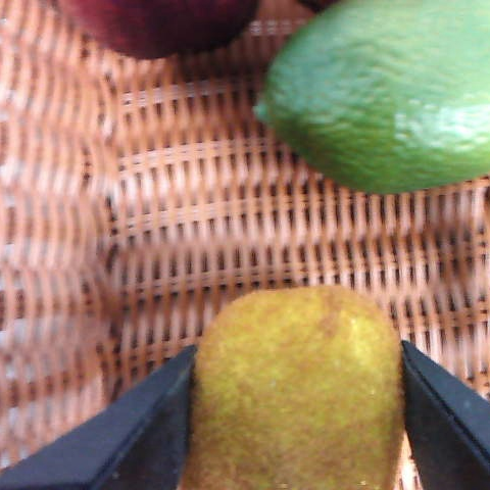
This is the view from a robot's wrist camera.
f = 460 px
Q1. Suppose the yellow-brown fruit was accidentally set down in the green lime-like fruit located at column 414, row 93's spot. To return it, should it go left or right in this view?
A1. left

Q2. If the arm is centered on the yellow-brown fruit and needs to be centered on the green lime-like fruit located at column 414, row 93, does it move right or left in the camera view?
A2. right

